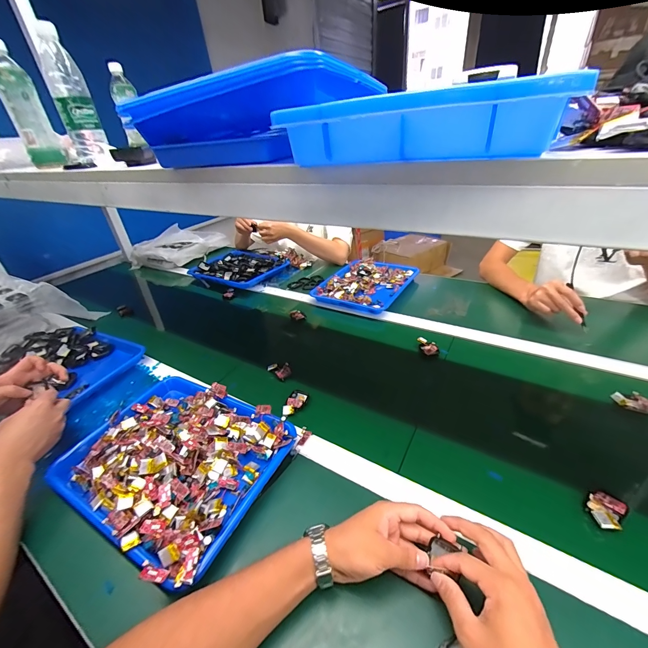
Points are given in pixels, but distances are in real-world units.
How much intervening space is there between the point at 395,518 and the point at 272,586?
146 mm

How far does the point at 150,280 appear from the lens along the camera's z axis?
130.7 cm

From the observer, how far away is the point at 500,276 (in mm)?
872

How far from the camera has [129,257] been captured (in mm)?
1286

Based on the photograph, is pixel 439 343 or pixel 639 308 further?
pixel 639 308

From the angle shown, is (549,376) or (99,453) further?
(549,376)

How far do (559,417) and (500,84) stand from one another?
110.1 centimetres

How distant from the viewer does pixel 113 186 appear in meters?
0.500

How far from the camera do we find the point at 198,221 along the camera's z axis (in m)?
1.436

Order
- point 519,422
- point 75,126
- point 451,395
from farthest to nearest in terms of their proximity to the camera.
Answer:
point 519,422, point 451,395, point 75,126

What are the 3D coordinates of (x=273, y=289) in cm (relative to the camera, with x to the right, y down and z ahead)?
(-16.4, -11.3, 101.7)

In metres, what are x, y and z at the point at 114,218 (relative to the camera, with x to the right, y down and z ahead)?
(-0.801, -0.405, 1.189)

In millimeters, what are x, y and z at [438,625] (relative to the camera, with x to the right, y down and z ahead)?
(116, 307, 316)

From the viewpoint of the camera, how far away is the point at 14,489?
0.421 meters

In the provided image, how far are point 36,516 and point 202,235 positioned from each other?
1.150m

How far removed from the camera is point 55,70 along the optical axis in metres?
0.559

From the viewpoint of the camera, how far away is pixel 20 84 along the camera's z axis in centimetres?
58.3

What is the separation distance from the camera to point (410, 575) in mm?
343

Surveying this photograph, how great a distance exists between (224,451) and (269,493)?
92 millimetres

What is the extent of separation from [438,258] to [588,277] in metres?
1.601

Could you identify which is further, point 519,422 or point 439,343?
point 519,422

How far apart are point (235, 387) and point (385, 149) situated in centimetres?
53.9

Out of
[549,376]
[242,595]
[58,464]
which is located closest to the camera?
[242,595]
